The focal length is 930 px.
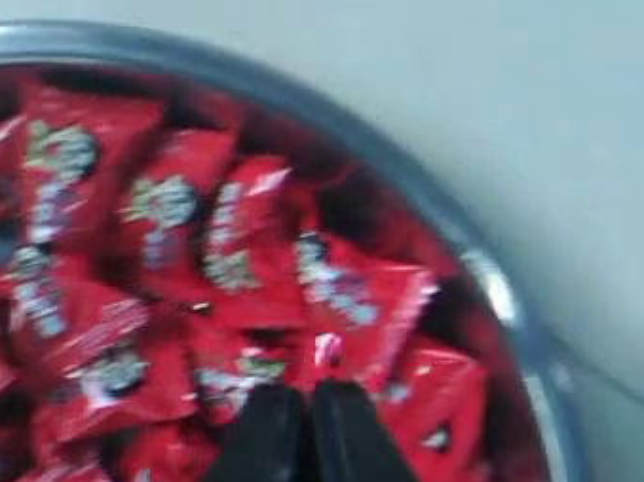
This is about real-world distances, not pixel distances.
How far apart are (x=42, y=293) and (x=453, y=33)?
0.114 metres

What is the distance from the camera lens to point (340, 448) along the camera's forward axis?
0.098 meters

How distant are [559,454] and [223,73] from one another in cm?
10.4

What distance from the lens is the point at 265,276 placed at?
0.210 metres

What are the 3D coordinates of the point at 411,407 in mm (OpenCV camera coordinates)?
(20, 37, 212)

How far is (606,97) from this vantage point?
0.225 m

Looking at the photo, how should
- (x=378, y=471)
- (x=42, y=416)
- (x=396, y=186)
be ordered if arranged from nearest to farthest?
(x=378, y=471) < (x=396, y=186) < (x=42, y=416)

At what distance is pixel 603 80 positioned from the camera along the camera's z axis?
0.225 meters

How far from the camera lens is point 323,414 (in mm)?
106

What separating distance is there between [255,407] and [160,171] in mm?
110

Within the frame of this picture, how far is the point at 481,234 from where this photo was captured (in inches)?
7.55

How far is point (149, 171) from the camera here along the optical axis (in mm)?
208

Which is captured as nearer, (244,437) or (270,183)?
(244,437)

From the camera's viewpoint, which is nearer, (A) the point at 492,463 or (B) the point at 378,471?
(B) the point at 378,471

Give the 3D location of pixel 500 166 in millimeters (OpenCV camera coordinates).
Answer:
(43, -18, 227)

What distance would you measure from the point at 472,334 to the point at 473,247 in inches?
0.95

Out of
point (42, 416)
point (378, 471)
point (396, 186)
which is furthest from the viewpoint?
point (42, 416)

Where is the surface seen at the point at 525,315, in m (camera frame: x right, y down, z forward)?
(0.041, 0.015, 0.192)

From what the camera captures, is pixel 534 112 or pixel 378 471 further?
pixel 534 112

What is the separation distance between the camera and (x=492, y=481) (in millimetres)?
216

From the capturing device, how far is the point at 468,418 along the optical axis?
0.211 meters

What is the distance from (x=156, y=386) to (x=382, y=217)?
6.5 centimetres

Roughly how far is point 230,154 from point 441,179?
0.053 meters
